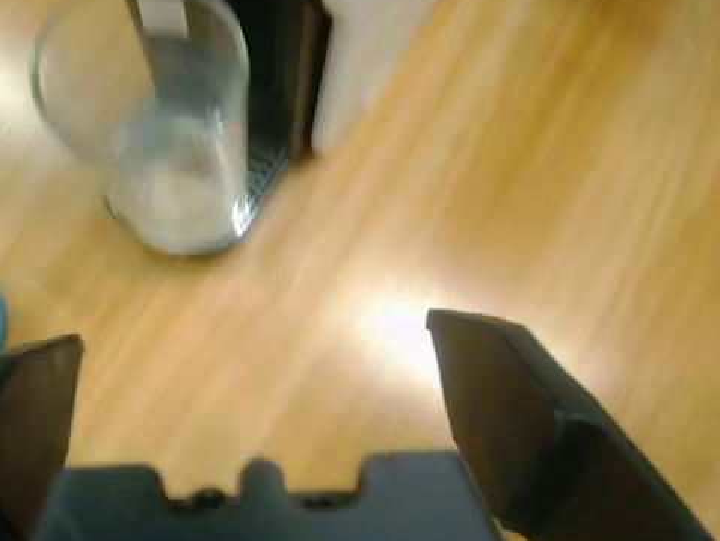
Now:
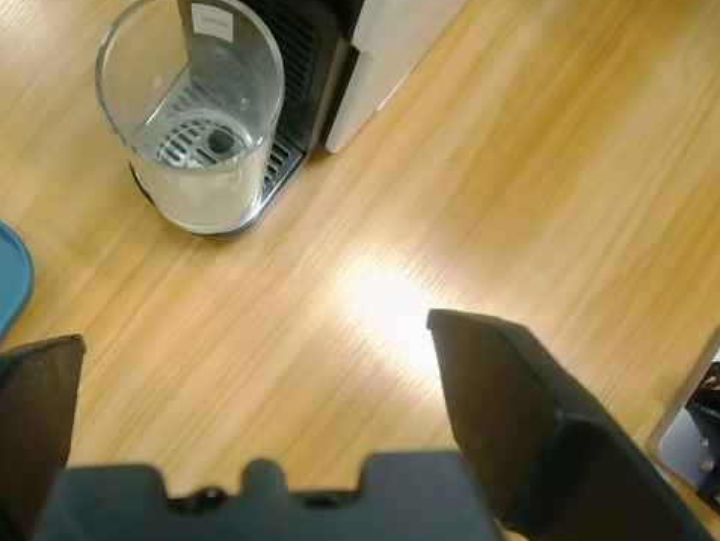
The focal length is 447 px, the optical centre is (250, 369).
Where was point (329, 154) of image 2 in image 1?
[316, 158]
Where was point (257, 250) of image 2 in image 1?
[248, 264]
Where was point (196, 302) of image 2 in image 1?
[187, 329]
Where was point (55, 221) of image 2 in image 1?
[29, 263]
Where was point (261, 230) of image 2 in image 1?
[251, 244]
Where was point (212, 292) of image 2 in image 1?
[202, 316]
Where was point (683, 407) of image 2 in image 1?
out of view
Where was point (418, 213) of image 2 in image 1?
[417, 204]
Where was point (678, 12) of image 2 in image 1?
out of view
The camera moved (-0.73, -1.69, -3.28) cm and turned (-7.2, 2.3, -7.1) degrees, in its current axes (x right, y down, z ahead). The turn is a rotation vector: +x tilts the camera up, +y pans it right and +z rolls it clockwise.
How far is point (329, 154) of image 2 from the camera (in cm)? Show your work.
In image 1: (316, 158)
Lens distortion: small
With the camera's turn undone = (316, 158) rotated by (7.2, -2.3, 7.1) degrees = (333, 96)
Shift in y = 96 - 154 = -58 px
Pixels from centre = 96 - 369 = -273 px
Depth = (focal length * move down - pixels from centre * move ahead) / shift = (447 * (-1.69) - (-273) * (-3.28)) / (-58) = (-755.43 - 895.44) / (-58) = -1650.87 / (-58) = 28.5 cm
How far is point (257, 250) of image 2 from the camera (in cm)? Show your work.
In image 1: (248, 264)
Lens distortion: small
With the camera's turn undone = (248, 264) rotated by (7.2, -2.3, 7.1) degrees = (247, 202)
Shift in y = 202 - 250 = -48 px
Pixels from centre = 202 - 369 = -167 px
Depth = (focal length * move down - pixels from centre * move ahead) / shift = (447 * (-1.69) - (-167) * (-3.28)) / (-48) = (-755.43 - 547.76) / (-48) = -1303.19 / (-48) = 27.1 cm
